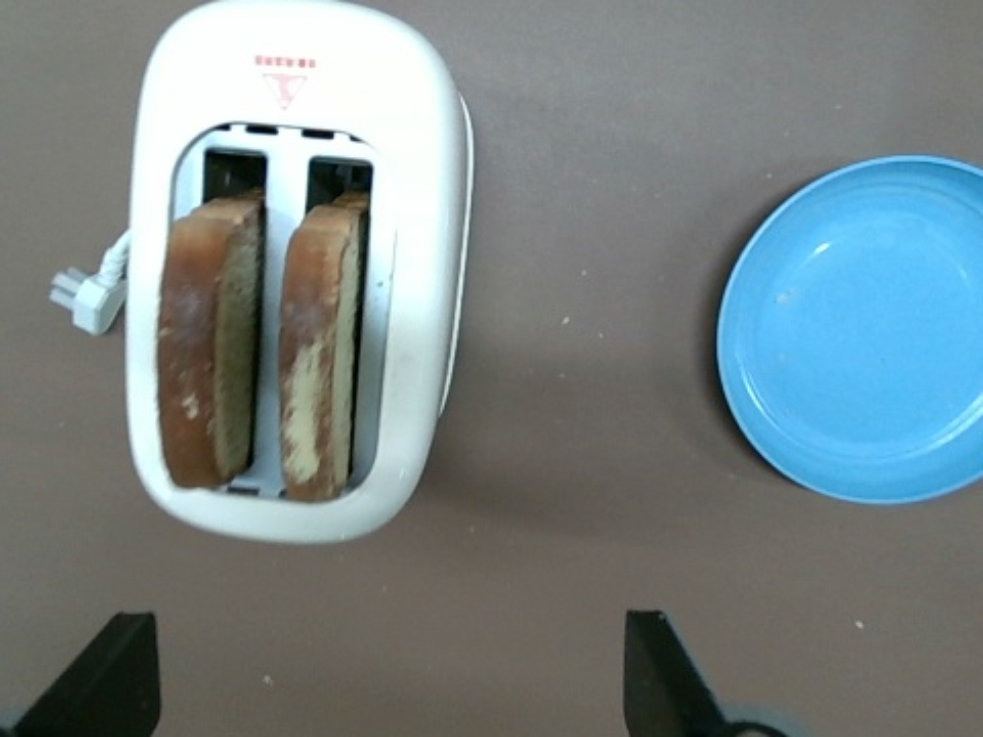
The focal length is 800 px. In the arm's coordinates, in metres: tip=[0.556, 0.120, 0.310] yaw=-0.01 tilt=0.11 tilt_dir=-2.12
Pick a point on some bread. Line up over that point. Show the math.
Bread: pixel (216, 246)
Spot straight below the gripper: (441, 403)
Offset right in the picture ≈ -0.070 m
Offset up in the picture ≈ 0.071 m
Picture right, in the arm's axes = (cos(yaw), sin(yaw)) = (cos(-0.01), sin(-0.01)) = (1.000, -0.010)
Picture up, in the arm's axes = (-sin(yaw), cos(yaw)) = (0.010, 1.000)
Move = offset right × picture right + offset up × picture up = -0.070 × (1.000, -0.010) + 0.071 × (0.010, 1.000) = (-0.069, 0.072) m
New position = tip + move = (0.556, 0.120) + (-0.069, 0.072) = (0.487, 0.192) m
Length of the move = √((-0.069)² + 0.072²) = 0.100 m
Lined up before the move (within 0.02 m)? 0.100 ≥ 0.02, so no
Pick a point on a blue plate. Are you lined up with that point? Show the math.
Blue plate: pixel (898, 320)
Spot straight below the gripper: (441, 403)
Offset right in the picture ≈ 0.256 m
Offset up in the picture ≈ 0.007 m
Picture right, in the arm's axes = (cos(yaw), sin(yaw)) = (cos(-0.01), sin(-0.01)) = (1.000, -0.010)
Picture up, in the arm's axes = (-sin(yaw), cos(yaw)) = (0.010, 1.000)
Move = offset right × picture right + offset up × picture up = 0.256 × (1.000, -0.010) + 0.007 × (0.010, 1.000) = (0.256, 0.004) m
New position = tip + move = (0.556, 0.120) + (0.256, 0.004) = (0.812, 0.124) m
Length of the move = √(0.256² + 0.004²) = 0.256 m
Lined up (within 0.02 m)? 0.256 ≥ 0.02, so no
